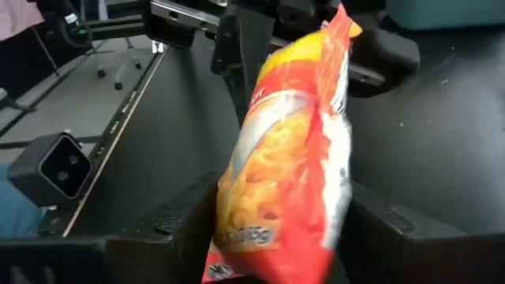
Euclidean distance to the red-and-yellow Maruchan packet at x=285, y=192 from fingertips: 3.7 centimetres
